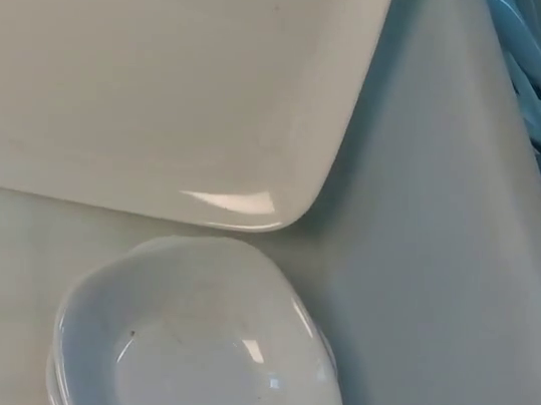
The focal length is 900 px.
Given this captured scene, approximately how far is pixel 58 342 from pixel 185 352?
0.070m

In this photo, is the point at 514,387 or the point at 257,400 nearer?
the point at 514,387

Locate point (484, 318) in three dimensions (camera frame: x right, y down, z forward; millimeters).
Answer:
(85, 47, 378)

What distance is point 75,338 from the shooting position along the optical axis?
0.409 meters

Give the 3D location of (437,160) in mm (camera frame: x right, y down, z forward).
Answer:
(72, -18, 413)

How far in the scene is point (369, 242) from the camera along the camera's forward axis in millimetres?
460

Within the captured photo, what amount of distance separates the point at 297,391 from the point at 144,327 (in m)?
0.080

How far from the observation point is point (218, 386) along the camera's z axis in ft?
1.442

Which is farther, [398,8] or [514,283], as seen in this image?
[398,8]

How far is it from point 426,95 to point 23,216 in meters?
0.204

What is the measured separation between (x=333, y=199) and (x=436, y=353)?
0.119 metres

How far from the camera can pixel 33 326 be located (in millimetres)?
429

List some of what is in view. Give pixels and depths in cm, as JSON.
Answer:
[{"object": "dish", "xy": [196, 375], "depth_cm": 43.9}]

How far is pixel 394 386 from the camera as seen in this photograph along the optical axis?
43.4 cm

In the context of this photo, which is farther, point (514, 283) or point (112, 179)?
point (112, 179)

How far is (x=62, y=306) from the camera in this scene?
1.338ft

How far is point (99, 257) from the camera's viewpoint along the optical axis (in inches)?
17.98

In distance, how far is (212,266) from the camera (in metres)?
0.441
